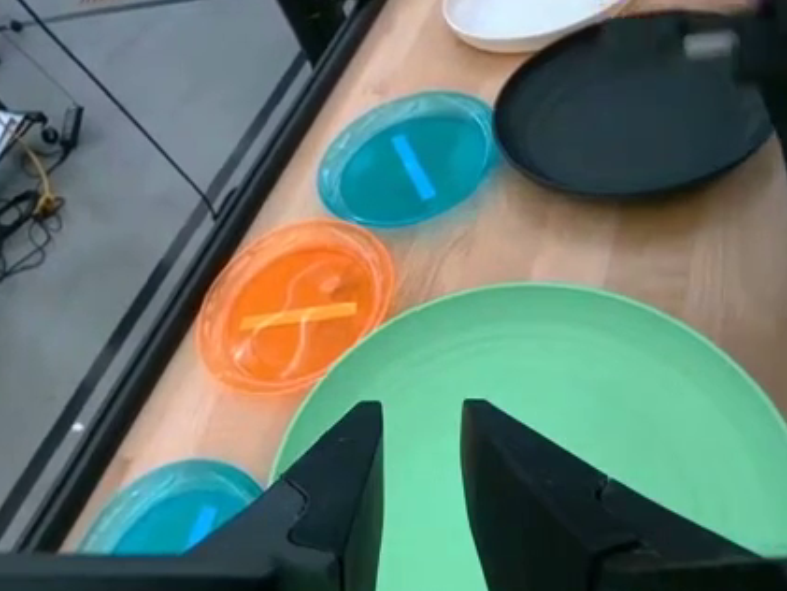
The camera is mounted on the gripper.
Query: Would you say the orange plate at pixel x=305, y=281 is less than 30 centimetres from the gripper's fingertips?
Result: No
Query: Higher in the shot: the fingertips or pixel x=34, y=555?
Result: The fingertips
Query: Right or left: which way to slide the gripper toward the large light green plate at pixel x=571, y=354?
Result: Right
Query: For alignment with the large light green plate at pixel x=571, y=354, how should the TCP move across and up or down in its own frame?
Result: 10.9 centimetres to the right / 7.5 centimetres down
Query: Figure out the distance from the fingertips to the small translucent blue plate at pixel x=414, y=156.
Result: Around 44.5 centimetres
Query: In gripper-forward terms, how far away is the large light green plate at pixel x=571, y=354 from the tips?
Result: Around 22.5 centimetres
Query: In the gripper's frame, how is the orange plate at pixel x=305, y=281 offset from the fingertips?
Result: 5.6 centimetres to the left / 7.1 centimetres down / 36.8 centimetres forward
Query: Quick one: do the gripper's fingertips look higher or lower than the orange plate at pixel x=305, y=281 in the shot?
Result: Lower
